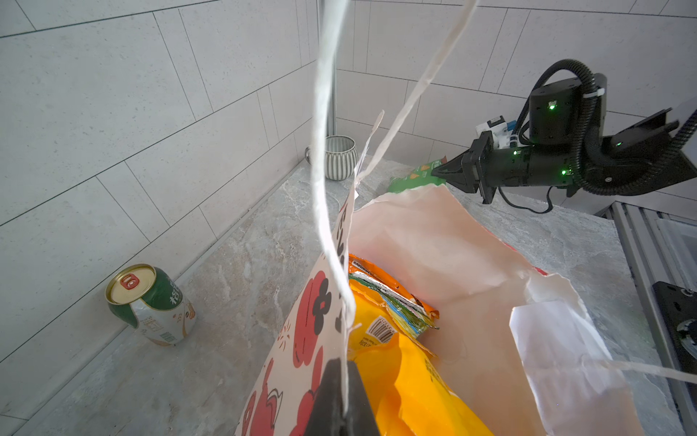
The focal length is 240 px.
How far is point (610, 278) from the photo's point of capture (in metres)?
0.435

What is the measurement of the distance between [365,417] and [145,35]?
453 mm

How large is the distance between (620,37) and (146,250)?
0.887 m

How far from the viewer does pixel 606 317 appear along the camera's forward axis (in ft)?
1.277

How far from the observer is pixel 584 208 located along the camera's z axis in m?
0.609

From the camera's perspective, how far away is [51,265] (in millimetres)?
298

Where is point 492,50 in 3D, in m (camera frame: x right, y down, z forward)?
(0.330, -0.357, 0.513)

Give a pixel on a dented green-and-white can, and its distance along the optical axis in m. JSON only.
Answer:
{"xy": [151, 305], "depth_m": 0.296}

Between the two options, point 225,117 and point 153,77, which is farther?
point 225,117

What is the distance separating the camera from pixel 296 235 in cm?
50.0

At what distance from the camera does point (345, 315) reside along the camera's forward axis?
3.20 inches

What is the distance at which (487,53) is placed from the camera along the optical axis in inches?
20.42

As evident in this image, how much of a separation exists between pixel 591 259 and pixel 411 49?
560 millimetres

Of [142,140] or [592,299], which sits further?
[592,299]

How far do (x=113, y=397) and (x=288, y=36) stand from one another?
2.169 ft

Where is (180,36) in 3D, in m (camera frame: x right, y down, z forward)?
(-0.223, -0.261, 0.346)

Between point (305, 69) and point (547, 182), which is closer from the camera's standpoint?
point (547, 182)

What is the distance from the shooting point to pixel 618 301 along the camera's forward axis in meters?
0.406
